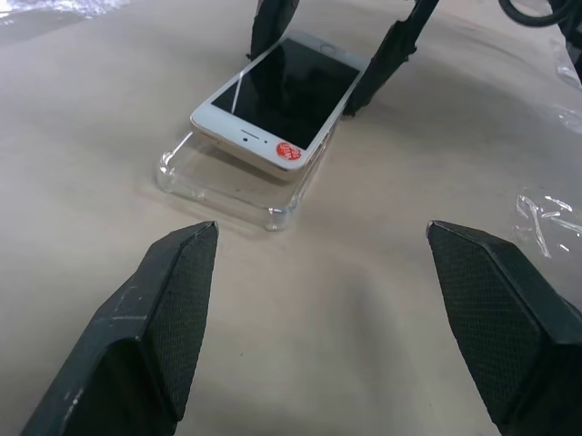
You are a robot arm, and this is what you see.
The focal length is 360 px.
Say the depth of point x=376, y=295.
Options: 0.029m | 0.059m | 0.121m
0.121m

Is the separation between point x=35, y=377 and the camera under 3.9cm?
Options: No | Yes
No

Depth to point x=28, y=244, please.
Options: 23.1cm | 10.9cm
10.9cm

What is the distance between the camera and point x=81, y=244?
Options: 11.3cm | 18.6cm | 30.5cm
11.3cm

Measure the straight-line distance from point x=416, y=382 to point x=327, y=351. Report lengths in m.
0.026m

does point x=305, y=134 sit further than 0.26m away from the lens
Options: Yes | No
No

